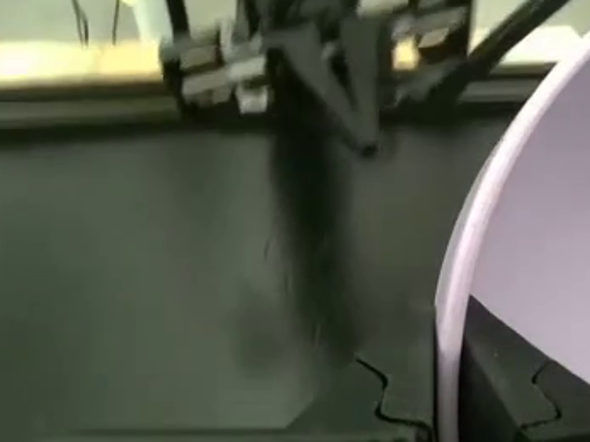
- the spot at (43, 235) depth from viewpoint: 18.3 in
- the spot at (310, 230) depth from viewpoint: 17.6 in
- farther from camera (the spot at (21, 264) vs the spot at (208, 70)): The spot at (21, 264)
- the spot at (33, 240) observed depth: 18.2 in
- est. distance the spot at (136, 266) to the spot at (255, 266): 3.5 in
